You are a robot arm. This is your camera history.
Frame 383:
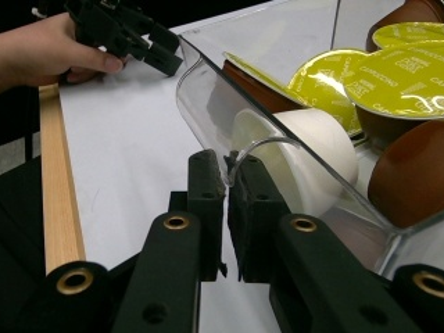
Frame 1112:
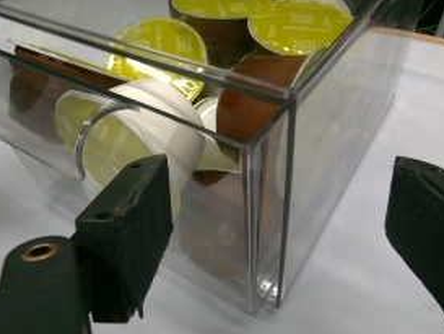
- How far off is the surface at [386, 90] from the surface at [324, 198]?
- About 9.6 cm
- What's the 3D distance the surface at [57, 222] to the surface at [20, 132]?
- About 7.3 cm
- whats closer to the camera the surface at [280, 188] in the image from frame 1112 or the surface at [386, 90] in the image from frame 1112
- The surface at [280, 188] in the image from frame 1112
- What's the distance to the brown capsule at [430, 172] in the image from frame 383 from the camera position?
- About 9.2 cm
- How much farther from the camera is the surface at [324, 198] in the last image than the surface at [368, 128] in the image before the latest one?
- 2.3 cm
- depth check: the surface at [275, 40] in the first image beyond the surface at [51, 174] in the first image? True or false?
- False
